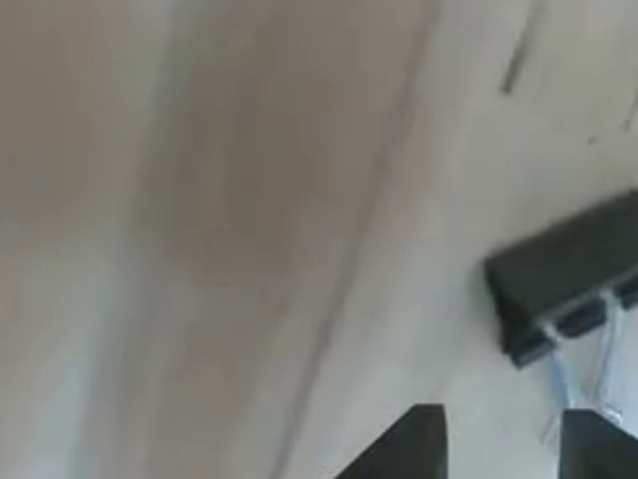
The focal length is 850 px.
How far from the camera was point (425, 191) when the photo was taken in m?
0.13

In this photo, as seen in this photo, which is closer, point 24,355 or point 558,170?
point 24,355

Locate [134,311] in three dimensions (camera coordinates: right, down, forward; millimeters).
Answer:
(-25, 10, 118)

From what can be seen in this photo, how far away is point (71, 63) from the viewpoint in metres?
0.10

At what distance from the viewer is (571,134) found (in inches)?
5.30

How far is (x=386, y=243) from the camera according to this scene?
0.426 feet

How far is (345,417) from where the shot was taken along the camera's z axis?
14.2cm

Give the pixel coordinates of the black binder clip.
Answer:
(584, 272)

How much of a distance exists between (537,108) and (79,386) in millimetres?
79

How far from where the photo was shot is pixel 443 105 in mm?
123

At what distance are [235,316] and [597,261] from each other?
0.06 metres

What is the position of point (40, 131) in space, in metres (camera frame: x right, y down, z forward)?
(-0.032, -0.012, 0.103)

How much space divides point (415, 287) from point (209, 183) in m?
0.04

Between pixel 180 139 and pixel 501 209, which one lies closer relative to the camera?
pixel 180 139

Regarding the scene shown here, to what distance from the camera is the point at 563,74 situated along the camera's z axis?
0.422ft

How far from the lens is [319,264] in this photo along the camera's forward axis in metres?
0.13
